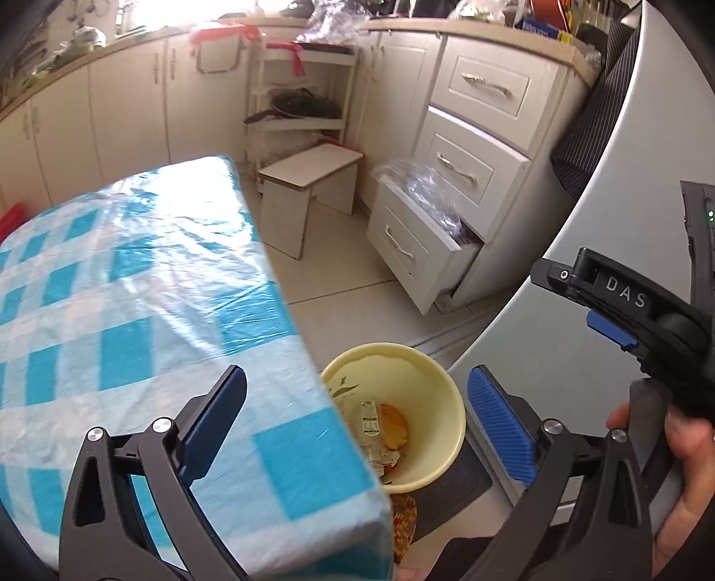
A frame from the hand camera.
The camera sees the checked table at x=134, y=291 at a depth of 18.2 cm.
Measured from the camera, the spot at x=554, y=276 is 12.4 cm away.
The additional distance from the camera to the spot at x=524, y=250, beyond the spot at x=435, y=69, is 13.0 cm.
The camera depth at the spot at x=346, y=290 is 78.7 cm.
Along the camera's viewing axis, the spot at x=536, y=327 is 33.8 cm out.
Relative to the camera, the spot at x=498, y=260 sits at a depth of 62.3 cm.
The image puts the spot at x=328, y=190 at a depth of 101.9 cm.
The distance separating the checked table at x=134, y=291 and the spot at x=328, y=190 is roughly 92.7 cm.
